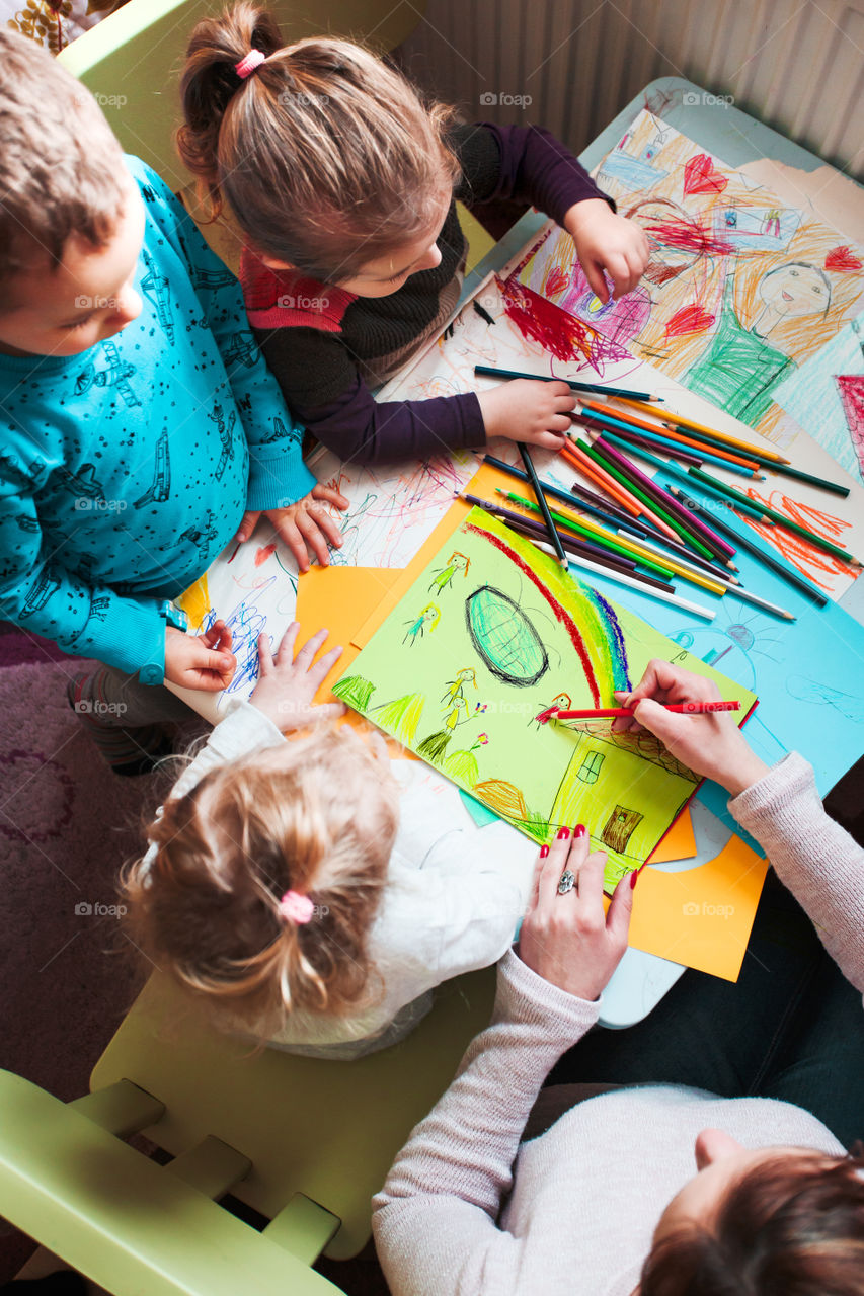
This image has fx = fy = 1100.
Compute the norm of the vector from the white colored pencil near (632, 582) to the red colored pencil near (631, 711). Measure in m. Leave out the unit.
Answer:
0.117
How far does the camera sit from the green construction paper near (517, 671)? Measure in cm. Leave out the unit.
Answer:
91.9
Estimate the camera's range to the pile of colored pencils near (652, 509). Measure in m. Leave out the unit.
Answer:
0.970
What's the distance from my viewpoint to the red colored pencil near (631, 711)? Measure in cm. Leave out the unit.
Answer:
89.8
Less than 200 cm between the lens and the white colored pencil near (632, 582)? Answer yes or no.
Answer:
Yes.
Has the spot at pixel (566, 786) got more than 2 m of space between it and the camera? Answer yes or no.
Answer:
No.
